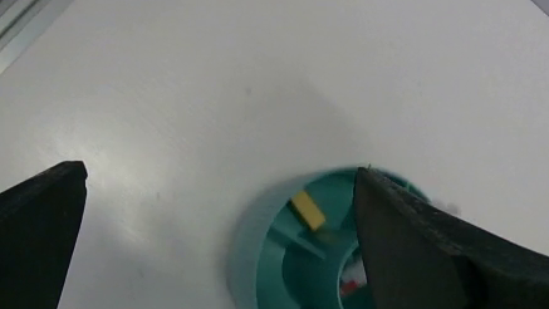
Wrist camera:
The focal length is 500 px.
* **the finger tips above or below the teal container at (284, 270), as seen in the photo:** Above
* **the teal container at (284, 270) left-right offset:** Right: 4.1 cm
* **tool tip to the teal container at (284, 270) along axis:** 6.5 cm
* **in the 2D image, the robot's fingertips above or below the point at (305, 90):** Below
